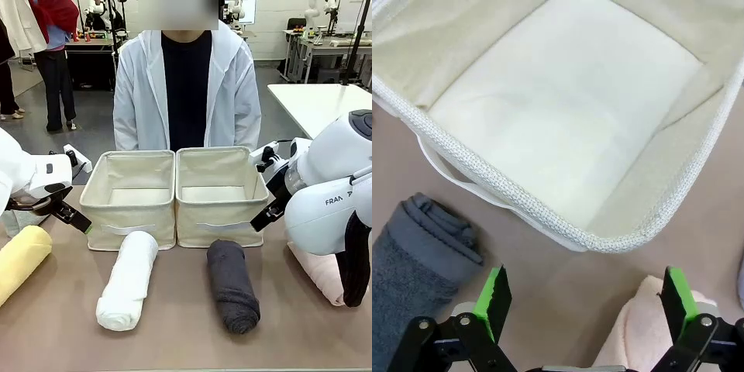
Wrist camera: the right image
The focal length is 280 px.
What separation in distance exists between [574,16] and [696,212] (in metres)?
0.262

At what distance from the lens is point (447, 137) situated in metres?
0.119

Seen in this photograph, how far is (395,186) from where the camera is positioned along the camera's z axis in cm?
25.0

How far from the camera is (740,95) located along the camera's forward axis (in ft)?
0.975

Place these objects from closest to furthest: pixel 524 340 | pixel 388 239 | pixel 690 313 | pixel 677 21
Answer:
pixel 690 313
pixel 388 239
pixel 524 340
pixel 677 21

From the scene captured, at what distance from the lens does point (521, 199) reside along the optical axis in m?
0.116

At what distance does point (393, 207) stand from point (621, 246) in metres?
0.233

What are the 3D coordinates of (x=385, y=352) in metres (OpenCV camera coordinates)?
(-0.133, 0.125, 0.159)

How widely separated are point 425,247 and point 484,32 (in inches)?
8.24

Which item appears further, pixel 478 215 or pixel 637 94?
pixel 637 94

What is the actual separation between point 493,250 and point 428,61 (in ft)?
0.585

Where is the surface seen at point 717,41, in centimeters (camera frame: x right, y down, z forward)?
(17.4, -16.2, 24.7)

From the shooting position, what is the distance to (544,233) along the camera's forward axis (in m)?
0.246

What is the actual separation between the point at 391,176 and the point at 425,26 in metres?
0.150

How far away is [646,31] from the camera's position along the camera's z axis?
29.7 centimetres

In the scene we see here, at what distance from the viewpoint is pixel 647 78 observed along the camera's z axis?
0.283 m

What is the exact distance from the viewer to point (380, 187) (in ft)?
0.817

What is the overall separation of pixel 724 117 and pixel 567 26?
0.777 feet

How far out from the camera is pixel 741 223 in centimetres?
26.4

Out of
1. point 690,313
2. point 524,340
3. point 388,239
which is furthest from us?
point 524,340

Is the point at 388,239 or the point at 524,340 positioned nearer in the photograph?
the point at 388,239

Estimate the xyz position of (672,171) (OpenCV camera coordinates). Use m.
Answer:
(0.058, -0.008, 0.134)

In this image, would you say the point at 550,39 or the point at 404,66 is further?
the point at 550,39
